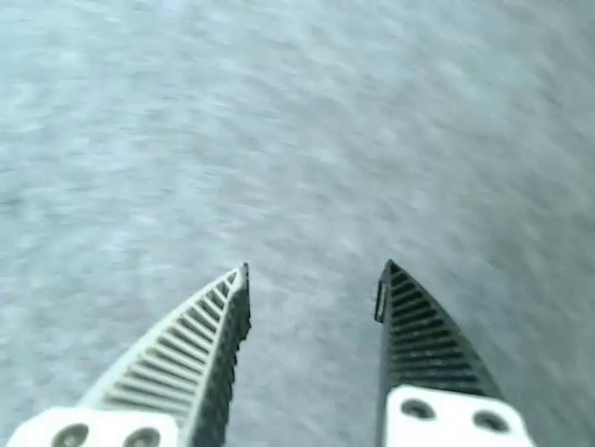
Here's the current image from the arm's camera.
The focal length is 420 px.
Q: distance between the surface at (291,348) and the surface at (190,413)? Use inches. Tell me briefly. I get 5.0 in.
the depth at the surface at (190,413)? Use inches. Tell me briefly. About 3.1 in.
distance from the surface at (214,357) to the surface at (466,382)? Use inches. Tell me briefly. Best guess: 2.1 in.
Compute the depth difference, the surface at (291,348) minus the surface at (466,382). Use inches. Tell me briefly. It's 4.6 in farther away.
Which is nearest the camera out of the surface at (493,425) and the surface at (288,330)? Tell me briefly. The surface at (493,425), I think.
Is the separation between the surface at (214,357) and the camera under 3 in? No
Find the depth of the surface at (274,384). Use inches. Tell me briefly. Maybe 7.8 in.
